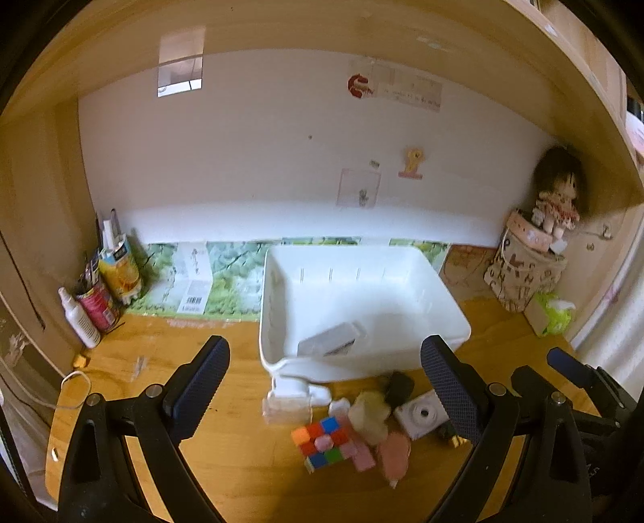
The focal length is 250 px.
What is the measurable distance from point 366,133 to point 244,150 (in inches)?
7.84

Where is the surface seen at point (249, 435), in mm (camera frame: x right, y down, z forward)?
(-97, 222, 265)

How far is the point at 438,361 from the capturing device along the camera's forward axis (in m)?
0.091

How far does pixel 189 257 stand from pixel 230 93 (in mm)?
325

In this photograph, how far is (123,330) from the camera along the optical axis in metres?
0.357

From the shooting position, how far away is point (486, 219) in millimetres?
480

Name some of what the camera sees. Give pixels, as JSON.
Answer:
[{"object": "clear rectangular case", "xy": [329, 340]}]

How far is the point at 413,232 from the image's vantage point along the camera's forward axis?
48.5 centimetres

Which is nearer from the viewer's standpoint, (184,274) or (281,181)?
(281,181)

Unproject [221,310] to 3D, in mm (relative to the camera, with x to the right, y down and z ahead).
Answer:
(-192, 79, 436)

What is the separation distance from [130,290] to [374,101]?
572 mm

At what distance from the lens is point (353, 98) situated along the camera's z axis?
0.318 meters

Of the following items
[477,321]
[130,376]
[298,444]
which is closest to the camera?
[298,444]

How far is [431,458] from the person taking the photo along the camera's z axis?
9.61 inches

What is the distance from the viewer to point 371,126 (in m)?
0.349

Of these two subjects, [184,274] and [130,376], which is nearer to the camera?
[130,376]

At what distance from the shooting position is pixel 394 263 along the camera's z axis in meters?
0.517

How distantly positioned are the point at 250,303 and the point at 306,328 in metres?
0.121
